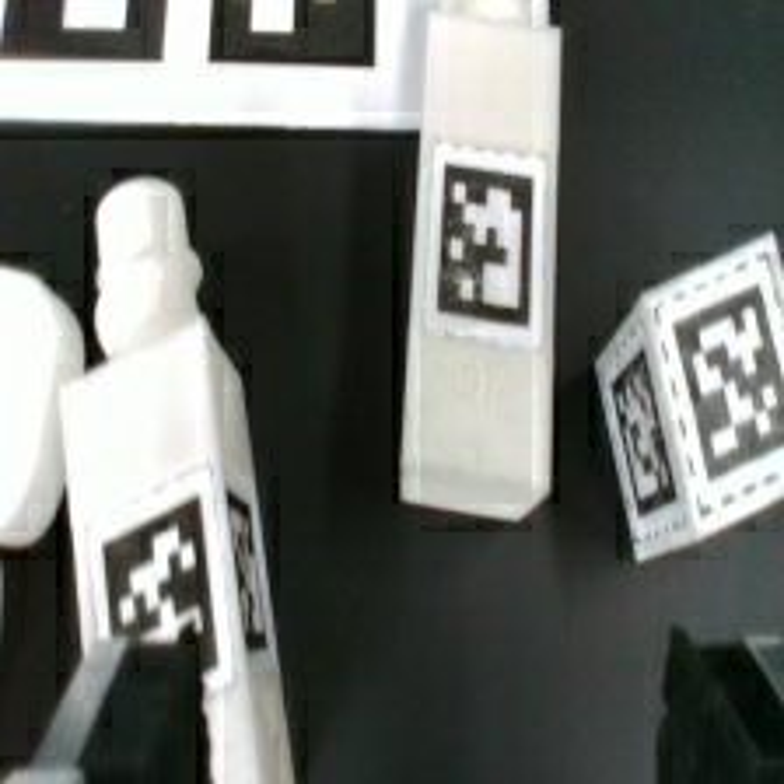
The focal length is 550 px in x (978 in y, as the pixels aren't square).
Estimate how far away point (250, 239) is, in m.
0.152
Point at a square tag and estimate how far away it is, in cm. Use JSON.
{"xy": [484, 243], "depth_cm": 12.0}
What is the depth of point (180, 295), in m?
0.124
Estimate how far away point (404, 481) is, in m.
0.121
